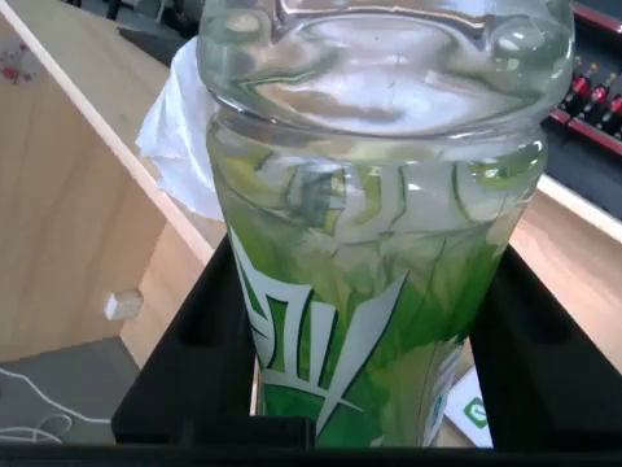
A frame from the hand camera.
**Question:** Which of the two, point (93,97) or point (595,110), is further from the camera?
**Answer:** point (595,110)

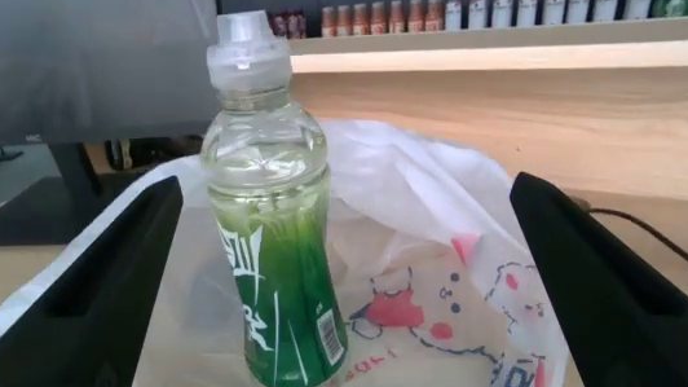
**Question:** Which of the two, point (666,146) or the bottle at (272,232), is further from the camera?
**Answer:** point (666,146)

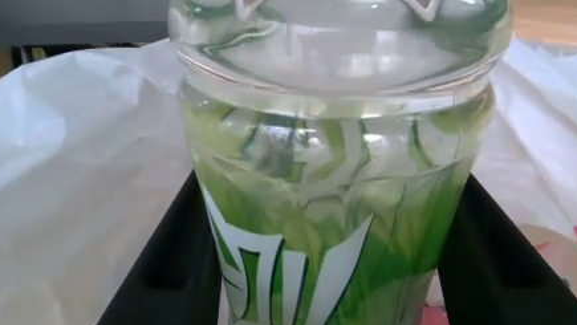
**Question:** Which of the two, point (547,17) or the shopping bag at (32,162), is further from the camera?
**Answer:** point (547,17)

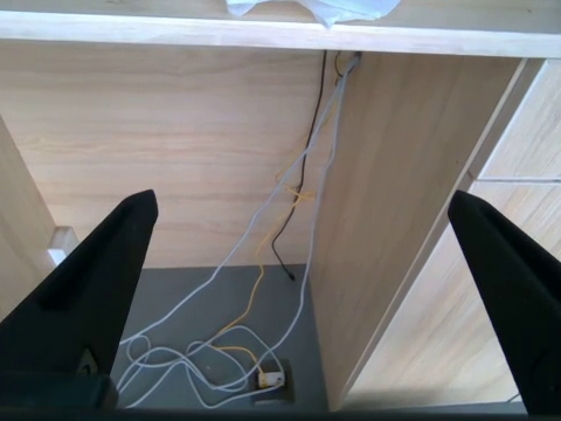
**Question:** Which of the two, point (173,159) or the counter at (80,27), is further from the camera?
**Answer:** point (173,159)

